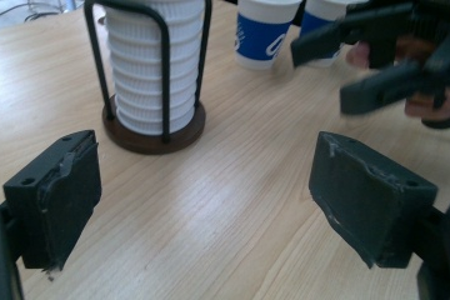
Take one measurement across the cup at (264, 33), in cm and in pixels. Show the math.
Actual span ≈ 6.3 cm
Edge pixels: (237, 32), (286, 35)
Apparent span = √((286 − 237)² + (35 − 32)²) = 49 px
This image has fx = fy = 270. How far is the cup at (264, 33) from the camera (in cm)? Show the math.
Distance from the camera = focal length × actual span / apparent span = 270 × 6.3 / 49 = 34.7 cm
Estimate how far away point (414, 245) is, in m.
0.063
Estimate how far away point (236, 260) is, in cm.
19.2
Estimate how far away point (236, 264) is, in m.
0.190
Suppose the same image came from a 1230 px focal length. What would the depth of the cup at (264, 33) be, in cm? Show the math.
Distance from the camera = focal length × actual span / apparent span = 1230 × 6.3 / 49 = 158.1 cm
